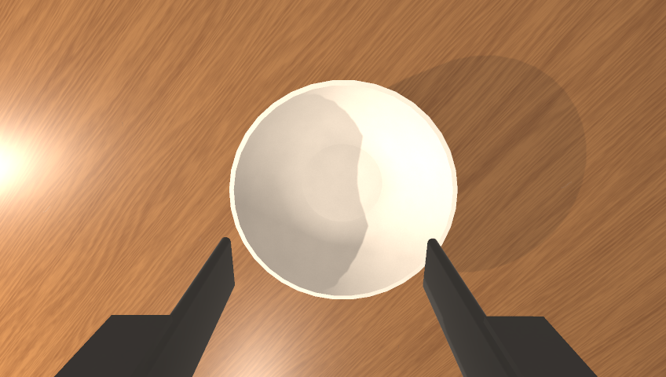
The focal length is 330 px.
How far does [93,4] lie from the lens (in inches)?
9.15

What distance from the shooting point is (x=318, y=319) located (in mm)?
293

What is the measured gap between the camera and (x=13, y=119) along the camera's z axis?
253 mm

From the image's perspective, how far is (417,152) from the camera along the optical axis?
23.2cm

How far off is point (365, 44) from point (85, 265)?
0.29m

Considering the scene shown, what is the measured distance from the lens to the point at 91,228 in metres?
0.28

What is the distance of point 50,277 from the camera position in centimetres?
28.7

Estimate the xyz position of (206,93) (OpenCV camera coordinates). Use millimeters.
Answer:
(-94, -71, 246)

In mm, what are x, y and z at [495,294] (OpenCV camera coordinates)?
(139, 91, 284)

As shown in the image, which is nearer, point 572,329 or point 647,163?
point 647,163

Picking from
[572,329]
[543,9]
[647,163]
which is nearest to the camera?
[543,9]

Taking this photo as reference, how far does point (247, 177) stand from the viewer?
0.23 meters

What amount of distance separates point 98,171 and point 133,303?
118 mm

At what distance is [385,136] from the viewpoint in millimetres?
241

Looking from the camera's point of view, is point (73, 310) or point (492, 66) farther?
point (73, 310)

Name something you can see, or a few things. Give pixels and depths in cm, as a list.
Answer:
- bowl [342,189]: 25.9 cm

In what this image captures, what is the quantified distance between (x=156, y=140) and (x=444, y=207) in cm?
21.8

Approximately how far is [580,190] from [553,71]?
9.5cm
